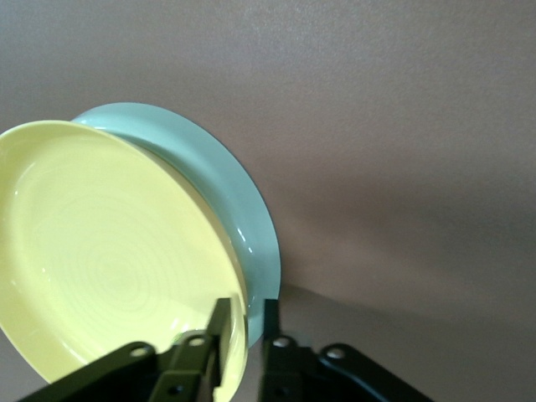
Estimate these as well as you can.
tool-frame move to the green plate @ (225, 183): 13 mm to the left / 68 mm up / 18 mm forward.
jaw tips to the yellow plate @ (109, 259) forward along the gripper's axis: 32 mm.
in-plane offset from the tool axis to the yellow plate @ (109, 259): 85 mm to the left / 22 mm up.
